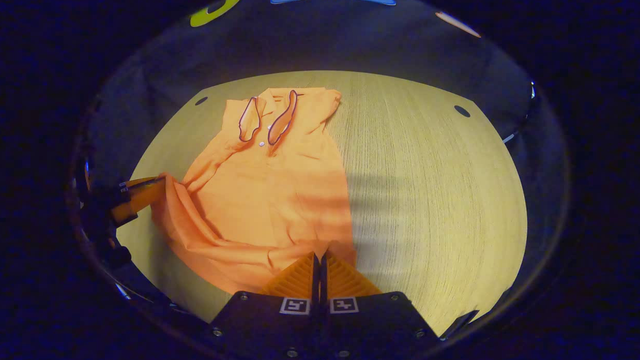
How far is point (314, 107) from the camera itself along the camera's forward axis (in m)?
0.281

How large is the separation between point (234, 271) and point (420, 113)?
1.506 ft

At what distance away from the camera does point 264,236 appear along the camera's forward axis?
17.5 cm

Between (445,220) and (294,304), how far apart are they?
0.207 metres

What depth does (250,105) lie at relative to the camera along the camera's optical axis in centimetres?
30.5

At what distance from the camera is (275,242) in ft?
0.559

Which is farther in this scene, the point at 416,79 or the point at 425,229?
the point at 416,79

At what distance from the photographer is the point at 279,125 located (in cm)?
24.0

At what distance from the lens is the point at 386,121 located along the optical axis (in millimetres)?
276

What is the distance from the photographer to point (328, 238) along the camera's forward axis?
0.170 meters

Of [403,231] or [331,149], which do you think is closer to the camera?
[403,231]

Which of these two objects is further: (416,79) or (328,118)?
(416,79)

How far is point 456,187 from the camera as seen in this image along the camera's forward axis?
0.190 meters

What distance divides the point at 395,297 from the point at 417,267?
11.5 cm

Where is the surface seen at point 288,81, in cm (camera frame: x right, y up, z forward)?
(-9.2, 32.9, 40.5)

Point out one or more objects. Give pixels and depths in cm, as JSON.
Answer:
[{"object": "dark-piped collar", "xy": [282, 124], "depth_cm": 24.5}, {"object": "table", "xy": [428, 190], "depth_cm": 19.3}]

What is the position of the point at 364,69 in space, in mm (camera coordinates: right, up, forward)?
(140, 404, 405)

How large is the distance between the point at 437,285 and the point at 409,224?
0.337 ft
